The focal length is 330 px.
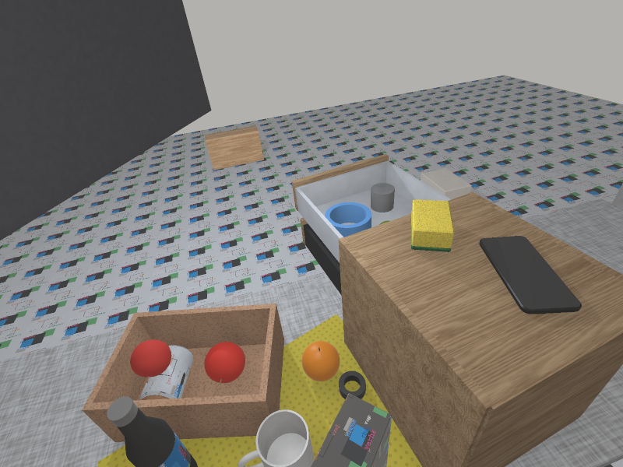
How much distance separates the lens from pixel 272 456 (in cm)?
56.5

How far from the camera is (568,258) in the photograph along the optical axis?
479 mm

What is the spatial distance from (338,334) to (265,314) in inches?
6.99

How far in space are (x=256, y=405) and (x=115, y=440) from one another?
29.7 cm

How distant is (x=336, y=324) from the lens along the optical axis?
30.55 inches

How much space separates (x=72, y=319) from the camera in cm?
196.4

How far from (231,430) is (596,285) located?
0.598 m

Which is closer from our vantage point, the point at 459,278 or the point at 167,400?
the point at 459,278

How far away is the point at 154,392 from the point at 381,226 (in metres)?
0.505

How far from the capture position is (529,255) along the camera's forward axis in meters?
0.480

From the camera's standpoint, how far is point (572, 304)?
15.99 inches

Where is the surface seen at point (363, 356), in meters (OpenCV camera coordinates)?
(0.099, 0.235, 0.641)

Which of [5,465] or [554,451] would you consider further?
[5,465]

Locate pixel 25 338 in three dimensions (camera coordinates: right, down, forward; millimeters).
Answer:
(-1609, 589, 1882)

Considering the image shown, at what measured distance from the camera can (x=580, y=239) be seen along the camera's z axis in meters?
0.930

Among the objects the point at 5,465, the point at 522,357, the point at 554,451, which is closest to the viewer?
the point at 522,357

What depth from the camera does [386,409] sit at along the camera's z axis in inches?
24.10
